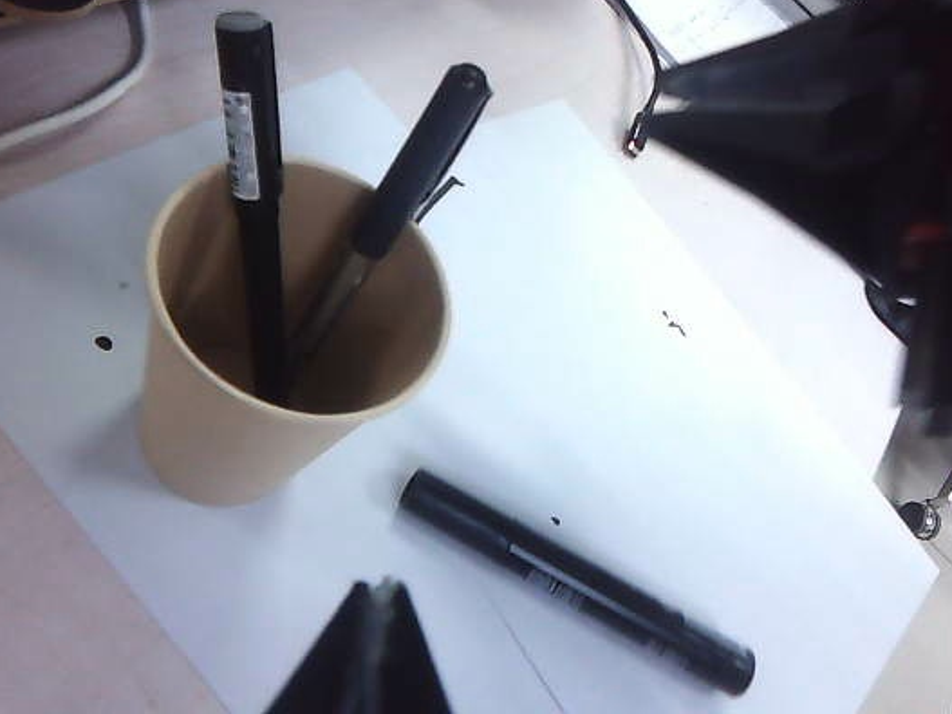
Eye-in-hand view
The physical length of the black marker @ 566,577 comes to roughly 0.145m.
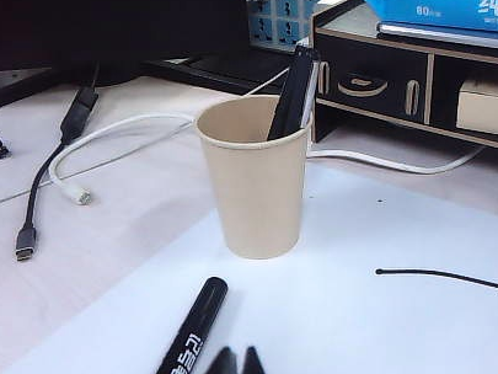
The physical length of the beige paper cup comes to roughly 0.109m.
